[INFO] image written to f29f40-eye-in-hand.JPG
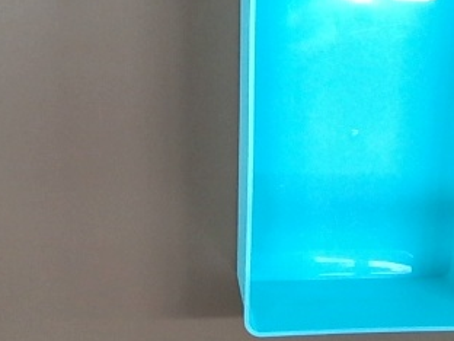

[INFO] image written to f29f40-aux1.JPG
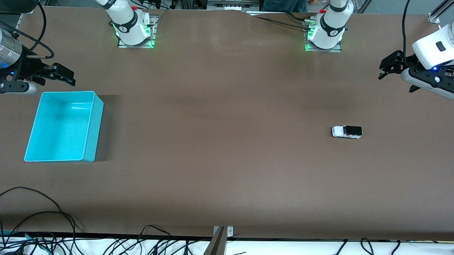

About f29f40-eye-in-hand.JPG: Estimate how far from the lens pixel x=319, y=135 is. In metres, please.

The camera is 0.57 m from pixel x=319, y=135.

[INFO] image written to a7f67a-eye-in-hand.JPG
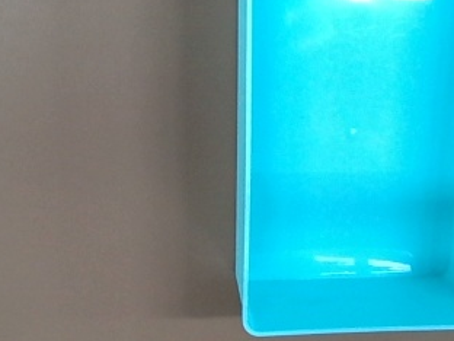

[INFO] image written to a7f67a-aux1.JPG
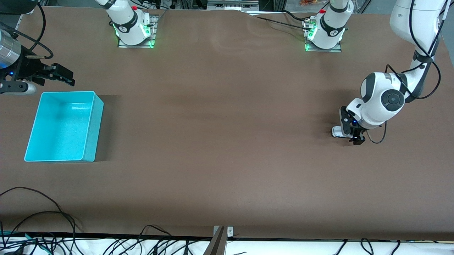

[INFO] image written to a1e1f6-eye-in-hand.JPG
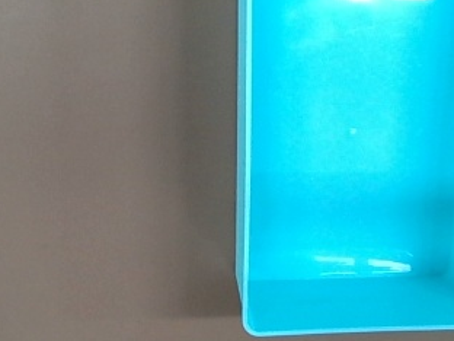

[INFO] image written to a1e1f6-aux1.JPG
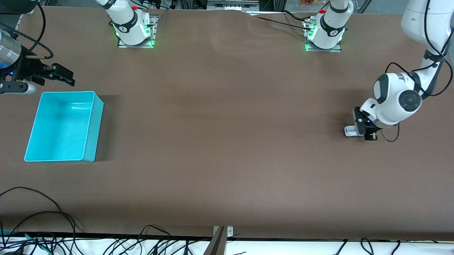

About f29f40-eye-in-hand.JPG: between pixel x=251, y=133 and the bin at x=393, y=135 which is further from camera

The more distant is the bin at x=393, y=135.

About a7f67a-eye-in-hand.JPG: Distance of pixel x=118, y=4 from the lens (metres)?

The camera is 0.52 m from pixel x=118, y=4.

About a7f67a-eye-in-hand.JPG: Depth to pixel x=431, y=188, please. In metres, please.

The depth is 0.59 m.

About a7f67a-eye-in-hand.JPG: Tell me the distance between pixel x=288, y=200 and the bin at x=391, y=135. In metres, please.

0.12 m

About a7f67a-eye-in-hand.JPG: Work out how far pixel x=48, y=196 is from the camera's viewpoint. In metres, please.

0.54 m or so.

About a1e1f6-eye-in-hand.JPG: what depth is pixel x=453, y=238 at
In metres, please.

Around 0.60 m.

